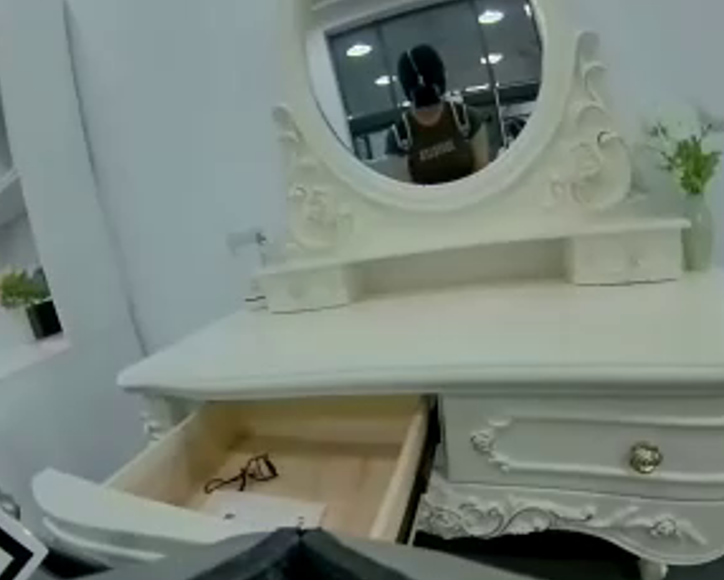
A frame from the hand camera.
Operator: Give the pixel coordinates of the open drawer.
Robot: x=249, y=464
Operator: What's the depth to the surface at x=115, y=386, in millimeters? Reply in plain English.
Robot: Roughly 977 millimeters from the viewpoint.
Operator: What's the length of the vector from the surface at x=454, y=279 to the surface at x=393, y=49, in millimeters? Reply in plain English.
Robot: About 466 millimeters.
